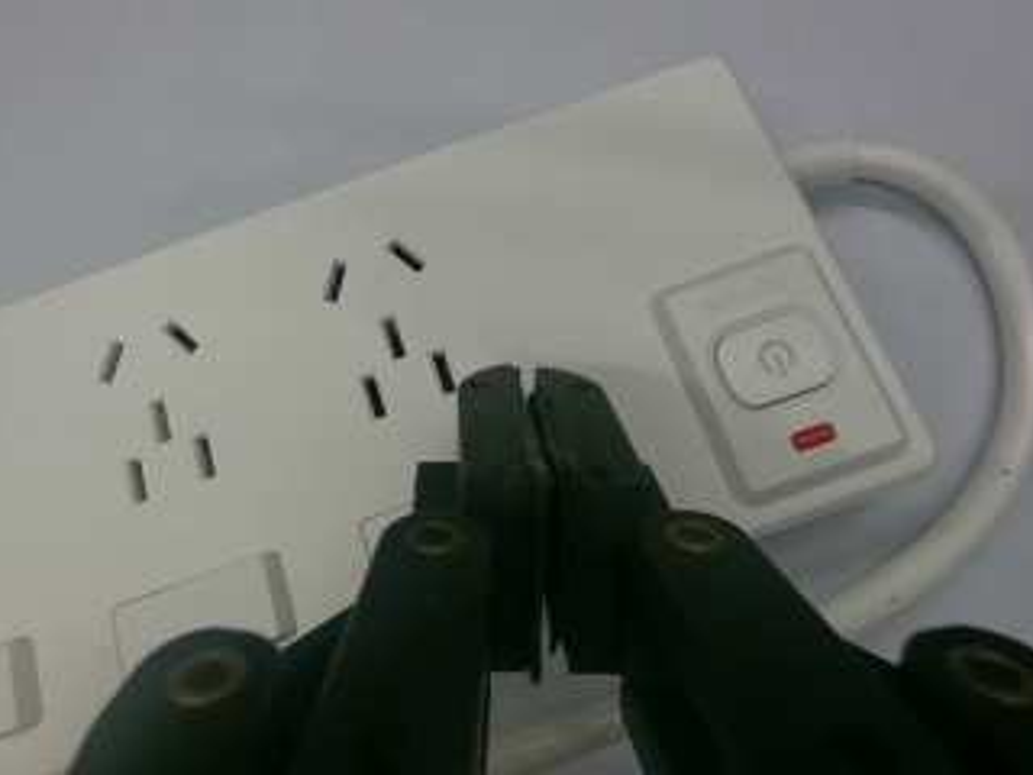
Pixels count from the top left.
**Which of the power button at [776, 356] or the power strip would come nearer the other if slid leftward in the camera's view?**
the power button

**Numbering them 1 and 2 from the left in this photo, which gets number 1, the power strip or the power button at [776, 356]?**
the power strip

